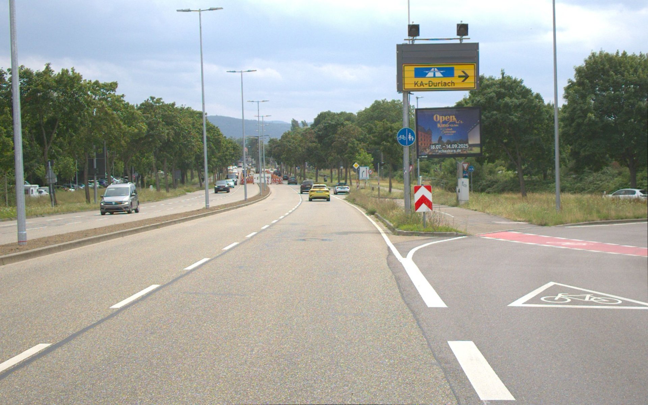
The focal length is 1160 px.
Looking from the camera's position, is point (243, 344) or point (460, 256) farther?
point (460, 256)

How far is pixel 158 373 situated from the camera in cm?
915

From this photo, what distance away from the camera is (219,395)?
26.9 ft

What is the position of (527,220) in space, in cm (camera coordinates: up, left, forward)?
(-80, -739, 4166)

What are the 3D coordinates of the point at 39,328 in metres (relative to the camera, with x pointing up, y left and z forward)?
(-1.33, 2.91, 11.91)

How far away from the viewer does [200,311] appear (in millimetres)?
13421

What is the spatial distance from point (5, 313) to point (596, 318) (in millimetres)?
6724

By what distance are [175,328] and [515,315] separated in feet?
13.1

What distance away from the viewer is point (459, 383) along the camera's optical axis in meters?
8.78

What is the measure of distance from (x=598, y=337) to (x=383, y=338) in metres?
2.14

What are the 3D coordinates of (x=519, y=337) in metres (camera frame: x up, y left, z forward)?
(-1.37, -1.95, 11.44)

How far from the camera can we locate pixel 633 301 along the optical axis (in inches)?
595

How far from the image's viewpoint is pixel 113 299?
1476 cm

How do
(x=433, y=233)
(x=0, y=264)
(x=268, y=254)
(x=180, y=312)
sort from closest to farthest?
(x=180, y=312) < (x=0, y=264) < (x=268, y=254) < (x=433, y=233)

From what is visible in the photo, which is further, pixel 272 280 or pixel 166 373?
pixel 272 280

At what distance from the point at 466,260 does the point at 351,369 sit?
1364 centimetres

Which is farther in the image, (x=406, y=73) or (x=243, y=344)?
(x=406, y=73)

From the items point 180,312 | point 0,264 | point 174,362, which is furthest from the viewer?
point 0,264

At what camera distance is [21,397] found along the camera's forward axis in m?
8.12

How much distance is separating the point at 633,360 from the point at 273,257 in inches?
530

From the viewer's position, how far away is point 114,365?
949cm

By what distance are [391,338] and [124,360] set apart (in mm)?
2768

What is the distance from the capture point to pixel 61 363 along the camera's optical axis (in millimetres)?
9572
